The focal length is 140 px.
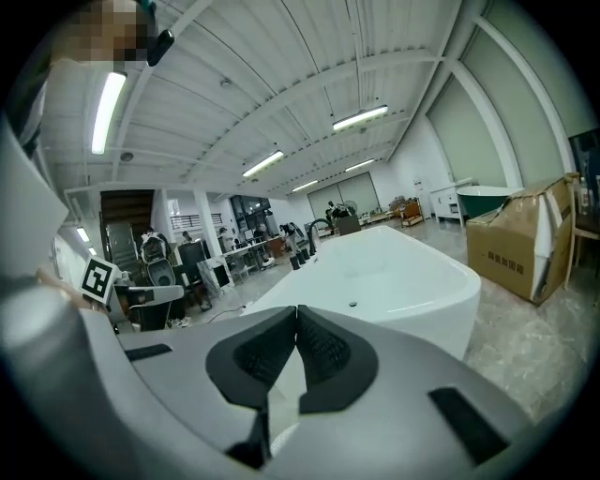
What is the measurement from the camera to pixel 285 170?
4430mm

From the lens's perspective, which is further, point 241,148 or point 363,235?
point 241,148

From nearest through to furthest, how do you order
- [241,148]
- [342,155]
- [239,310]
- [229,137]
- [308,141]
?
[239,310], [229,137], [241,148], [308,141], [342,155]

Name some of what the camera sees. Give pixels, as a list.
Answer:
- tub (403, 272)

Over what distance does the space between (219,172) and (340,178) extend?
412.5 centimetres

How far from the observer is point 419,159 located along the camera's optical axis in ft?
9.846

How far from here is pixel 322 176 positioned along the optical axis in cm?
504.6

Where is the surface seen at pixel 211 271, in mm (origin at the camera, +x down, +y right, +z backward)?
(702, -1796, -2590)

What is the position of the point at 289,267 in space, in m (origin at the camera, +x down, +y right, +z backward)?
(0.741, -0.239, -3.382)

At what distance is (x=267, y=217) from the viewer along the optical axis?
5.165m

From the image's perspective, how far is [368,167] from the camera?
15.045 feet

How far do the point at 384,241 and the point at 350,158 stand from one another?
4494 millimetres

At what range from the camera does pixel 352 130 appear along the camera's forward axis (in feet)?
9.739

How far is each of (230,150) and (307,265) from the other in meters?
3.135

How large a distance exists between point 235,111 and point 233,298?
3189mm

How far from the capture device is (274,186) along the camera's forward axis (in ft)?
15.591

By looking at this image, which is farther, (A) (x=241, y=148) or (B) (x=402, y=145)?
(B) (x=402, y=145)

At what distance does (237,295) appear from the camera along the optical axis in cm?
240.7
